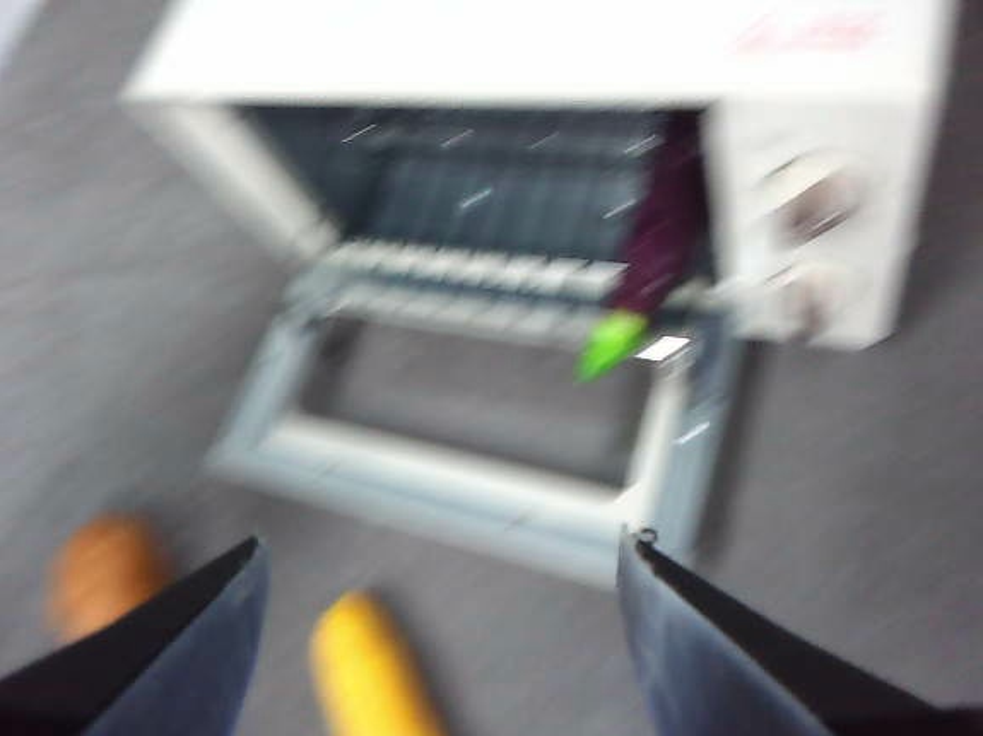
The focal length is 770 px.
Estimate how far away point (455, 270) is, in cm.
48.5
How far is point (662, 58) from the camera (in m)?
0.287
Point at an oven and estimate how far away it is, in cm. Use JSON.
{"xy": [573, 52], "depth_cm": 30.4}
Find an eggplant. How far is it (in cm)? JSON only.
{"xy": [657, 239], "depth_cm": 36.5}
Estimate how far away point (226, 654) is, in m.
0.108
